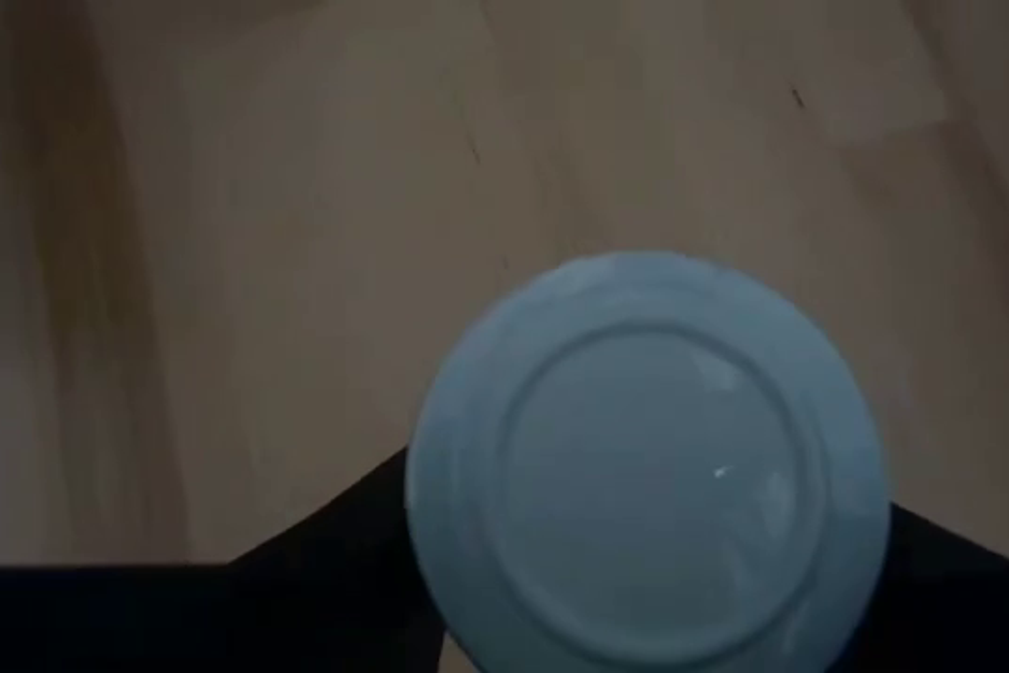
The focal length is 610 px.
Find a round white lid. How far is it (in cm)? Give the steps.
Location: (647, 485)
Endpoints: (409, 463), (878, 460)
Size in the image = √((878 - 409)² + (463 - 460)²) = 469 px
Actual size ≈ 4.5 cm
Depth = focal length · actual size / size in the image = 610 · 4.5 / 469 = 5.9 cm
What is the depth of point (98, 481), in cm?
15.5
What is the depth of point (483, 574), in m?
0.055
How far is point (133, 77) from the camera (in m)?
0.178
